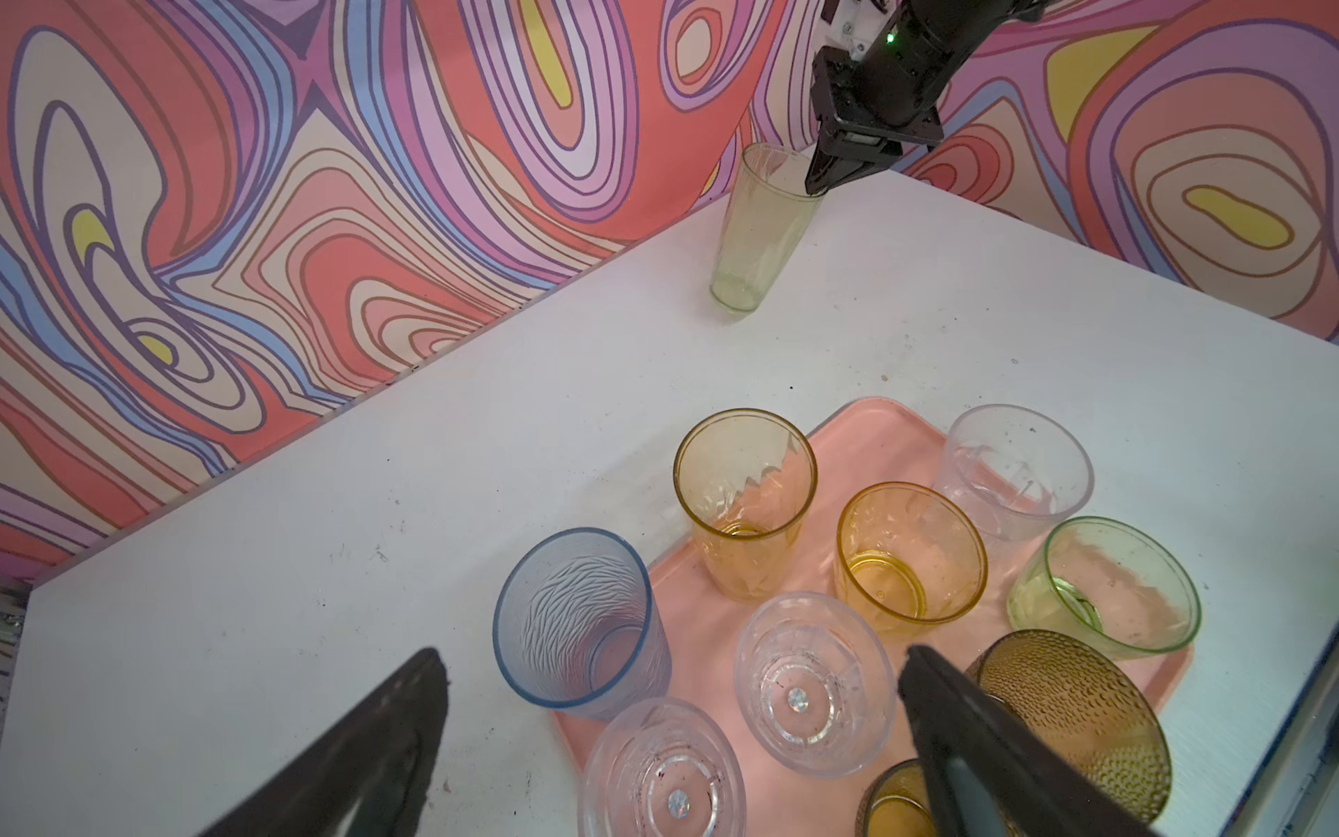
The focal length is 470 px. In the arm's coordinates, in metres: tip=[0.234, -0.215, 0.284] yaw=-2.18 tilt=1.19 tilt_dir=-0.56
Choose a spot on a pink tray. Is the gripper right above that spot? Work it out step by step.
Pink tray: pixel (876, 443)
Going straight down, the gripper lands at: (719, 792)
Gap right in the image ≈ 0.158 m
Gap up in the image ≈ 0.236 m
Image right, in the arm's axes = (cos(yaw), sin(yaw)) = (cos(-2.18), sin(-2.18)) = (-0.572, -0.820)
Image up, in the arm's axes = (-sin(yaw), cos(yaw)) = (0.820, -0.572)
Move = gap right * image right + gap up * image up = 0.158 * (-0.572, -0.820) + 0.236 * (0.820, -0.572) = (0.103, -0.265) m
New position = tip + move = (0.234, -0.215) + (0.103, -0.265) = (0.337, -0.480) m
Distance to move = sqrt(0.103^2 + (-0.265)^2) = 0.284 m
Lined up (within 0.02 m)? 0.284 >= 0.02, so no
